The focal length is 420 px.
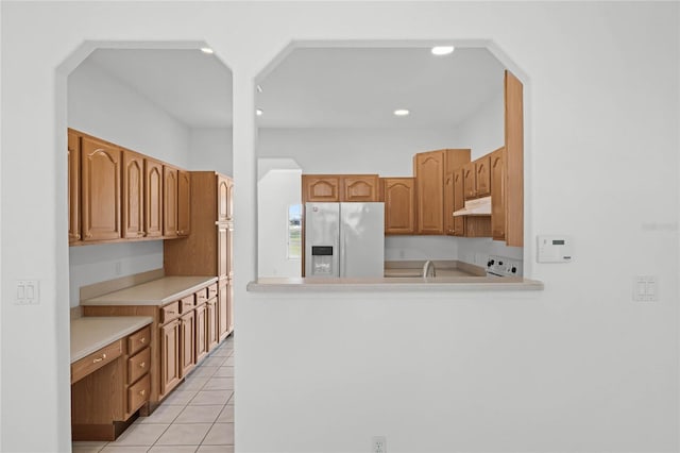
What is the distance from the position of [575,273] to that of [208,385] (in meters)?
3.07

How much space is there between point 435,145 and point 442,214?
3.53 feet

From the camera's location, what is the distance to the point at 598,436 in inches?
80.3

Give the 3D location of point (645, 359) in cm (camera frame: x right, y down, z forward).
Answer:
(148, 65, 205)

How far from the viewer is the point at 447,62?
3.28 metres

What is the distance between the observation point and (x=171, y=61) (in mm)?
3271

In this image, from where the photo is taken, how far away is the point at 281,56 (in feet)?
6.81

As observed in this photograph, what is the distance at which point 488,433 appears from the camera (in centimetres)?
204

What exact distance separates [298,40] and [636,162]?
174 centimetres

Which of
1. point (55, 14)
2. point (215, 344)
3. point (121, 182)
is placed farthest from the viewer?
point (215, 344)

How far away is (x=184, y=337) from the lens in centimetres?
366

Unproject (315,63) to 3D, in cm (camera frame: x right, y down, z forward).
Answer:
(-19, -127, 330)

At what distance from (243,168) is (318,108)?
109 inches

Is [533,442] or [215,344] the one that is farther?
[215,344]

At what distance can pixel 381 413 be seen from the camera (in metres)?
2.04

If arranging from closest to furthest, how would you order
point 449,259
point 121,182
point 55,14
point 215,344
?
point 55,14 → point 121,182 → point 215,344 → point 449,259

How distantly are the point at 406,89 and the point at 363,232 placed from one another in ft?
5.27

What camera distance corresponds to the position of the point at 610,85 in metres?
2.04

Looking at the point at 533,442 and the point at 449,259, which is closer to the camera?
the point at 533,442

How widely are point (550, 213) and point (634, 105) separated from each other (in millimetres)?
652

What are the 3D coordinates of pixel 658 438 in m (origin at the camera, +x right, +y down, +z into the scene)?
(1.53, 1.02, 2.04)

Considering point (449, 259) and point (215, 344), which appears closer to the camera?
point (215, 344)

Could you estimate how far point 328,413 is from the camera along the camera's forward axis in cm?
203
